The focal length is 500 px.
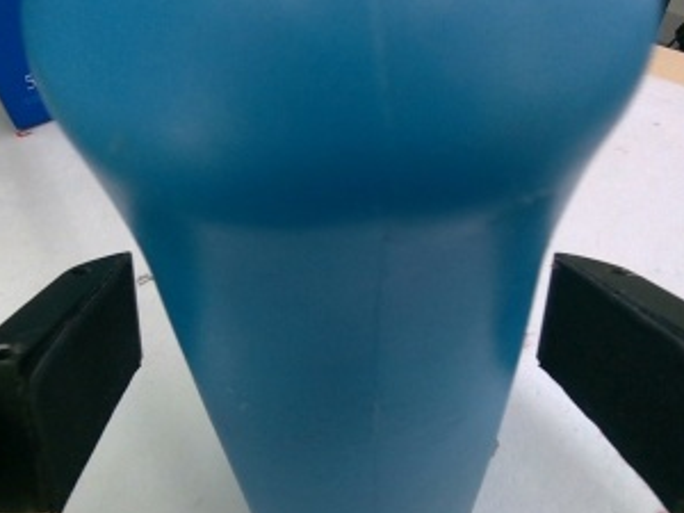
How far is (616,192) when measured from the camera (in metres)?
0.26

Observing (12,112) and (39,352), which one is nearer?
(39,352)

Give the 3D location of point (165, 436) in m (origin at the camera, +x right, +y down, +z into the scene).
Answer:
(-0.065, 0.066, 0.176)

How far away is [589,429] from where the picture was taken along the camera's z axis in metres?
0.18

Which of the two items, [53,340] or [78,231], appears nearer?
[53,340]

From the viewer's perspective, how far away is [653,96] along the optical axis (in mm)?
324

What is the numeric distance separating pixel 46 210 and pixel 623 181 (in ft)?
1.02

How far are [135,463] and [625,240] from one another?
0.747 feet

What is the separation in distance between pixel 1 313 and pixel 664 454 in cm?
24.8

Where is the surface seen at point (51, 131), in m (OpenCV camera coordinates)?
(-0.204, -0.088, 0.327)

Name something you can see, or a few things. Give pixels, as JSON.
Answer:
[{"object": "bottle", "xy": [347, 251]}]

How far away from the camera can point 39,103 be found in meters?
0.33

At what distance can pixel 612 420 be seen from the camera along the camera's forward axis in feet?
0.28

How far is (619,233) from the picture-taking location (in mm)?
242

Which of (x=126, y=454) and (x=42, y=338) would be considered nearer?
(x=42, y=338)

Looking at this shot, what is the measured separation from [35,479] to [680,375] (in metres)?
0.09

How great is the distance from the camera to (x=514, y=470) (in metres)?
0.17

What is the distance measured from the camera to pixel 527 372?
19.2 cm
